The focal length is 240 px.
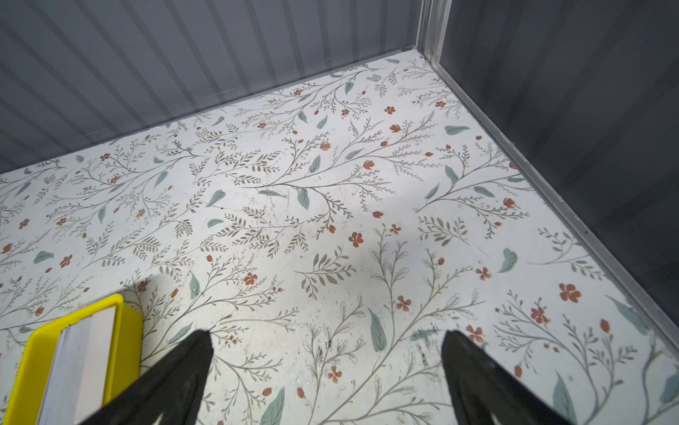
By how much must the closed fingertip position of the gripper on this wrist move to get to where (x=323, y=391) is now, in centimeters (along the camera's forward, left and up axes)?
(11.3, 0.3, -10.0)

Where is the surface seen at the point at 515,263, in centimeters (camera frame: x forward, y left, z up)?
(23.3, -18.4, -5.2)

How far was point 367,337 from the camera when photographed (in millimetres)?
222

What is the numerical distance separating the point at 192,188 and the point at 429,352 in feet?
1.18

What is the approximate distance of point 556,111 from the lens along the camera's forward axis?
277mm

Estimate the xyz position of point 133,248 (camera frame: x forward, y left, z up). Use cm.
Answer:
(32.0, 26.2, -5.1)

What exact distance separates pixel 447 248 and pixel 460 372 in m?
0.19

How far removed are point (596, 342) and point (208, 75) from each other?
61.0cm

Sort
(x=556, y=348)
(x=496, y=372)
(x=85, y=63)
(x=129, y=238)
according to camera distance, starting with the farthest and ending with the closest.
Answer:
(x=85, y=63), (x=129, y=238), (x=556, y=348), (x=496, y=372)

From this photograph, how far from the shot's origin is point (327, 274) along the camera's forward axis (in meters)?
0.26

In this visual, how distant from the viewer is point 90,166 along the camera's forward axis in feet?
1.40

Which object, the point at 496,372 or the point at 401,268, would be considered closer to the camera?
the point at 496,372

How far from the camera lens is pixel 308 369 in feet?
0.71

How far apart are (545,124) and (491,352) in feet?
0.87

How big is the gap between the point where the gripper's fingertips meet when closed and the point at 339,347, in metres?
0.15

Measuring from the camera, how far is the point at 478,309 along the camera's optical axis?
219mm

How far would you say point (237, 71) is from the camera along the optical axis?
17.77 inches

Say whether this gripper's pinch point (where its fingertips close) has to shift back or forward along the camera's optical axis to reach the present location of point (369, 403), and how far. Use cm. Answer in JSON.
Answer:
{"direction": "forward", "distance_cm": 10.4}

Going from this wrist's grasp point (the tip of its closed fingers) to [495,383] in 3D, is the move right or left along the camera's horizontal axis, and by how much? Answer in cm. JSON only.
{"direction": "right", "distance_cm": 4.9}

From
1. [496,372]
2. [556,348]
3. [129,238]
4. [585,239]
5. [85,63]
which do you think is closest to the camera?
[496,372]

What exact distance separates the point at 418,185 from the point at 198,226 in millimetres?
291

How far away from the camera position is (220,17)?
0.39 m

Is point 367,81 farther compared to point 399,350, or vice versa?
point 367,81

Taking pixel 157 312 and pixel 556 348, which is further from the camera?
pixel 157 312

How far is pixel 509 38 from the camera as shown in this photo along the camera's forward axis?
315mm

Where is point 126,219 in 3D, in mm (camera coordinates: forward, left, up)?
(348, 294, -16)

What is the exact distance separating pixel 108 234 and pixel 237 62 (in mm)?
337
